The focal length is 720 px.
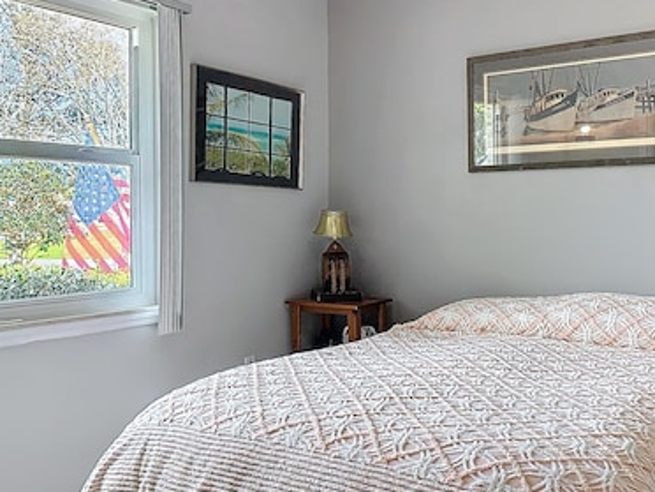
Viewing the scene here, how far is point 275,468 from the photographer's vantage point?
5.83 feet

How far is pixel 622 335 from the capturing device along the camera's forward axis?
9.15 ft

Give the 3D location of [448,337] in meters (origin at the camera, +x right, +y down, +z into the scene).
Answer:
(0.51, 0.38, 3.06)

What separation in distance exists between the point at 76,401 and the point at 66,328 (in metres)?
0.30

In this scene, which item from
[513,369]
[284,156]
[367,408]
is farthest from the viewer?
[284,156]

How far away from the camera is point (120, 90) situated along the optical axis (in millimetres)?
3106

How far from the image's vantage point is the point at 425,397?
2067 millimetres

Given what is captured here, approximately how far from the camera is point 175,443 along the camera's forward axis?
198 centimetres

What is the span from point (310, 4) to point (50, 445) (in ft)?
8.46

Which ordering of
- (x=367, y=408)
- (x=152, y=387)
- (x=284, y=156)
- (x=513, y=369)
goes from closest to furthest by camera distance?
1. (x=367, y=408)
2. (x=513, y=369)
3. (x=152, y=387)
4. (x=284, y=156)

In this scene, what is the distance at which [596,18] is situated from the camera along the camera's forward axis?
324 centimetres

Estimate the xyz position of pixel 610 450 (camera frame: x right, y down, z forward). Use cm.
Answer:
(64, 46, 163)

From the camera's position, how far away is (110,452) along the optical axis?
2121 millimetres

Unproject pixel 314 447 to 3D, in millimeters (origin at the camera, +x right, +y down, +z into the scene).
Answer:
(-29, 480, 1777)

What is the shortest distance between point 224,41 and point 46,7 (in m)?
0.89

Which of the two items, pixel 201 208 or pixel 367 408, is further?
pixel 201 208

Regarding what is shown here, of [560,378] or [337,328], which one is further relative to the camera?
[337,328]

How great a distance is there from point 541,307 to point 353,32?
6.26ft

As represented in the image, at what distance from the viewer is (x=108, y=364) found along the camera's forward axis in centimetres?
304

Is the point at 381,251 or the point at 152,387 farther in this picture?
the point at 381,251

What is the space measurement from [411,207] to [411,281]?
0.40 meters

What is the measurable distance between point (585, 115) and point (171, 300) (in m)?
2.04

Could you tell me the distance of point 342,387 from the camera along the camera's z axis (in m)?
2.20
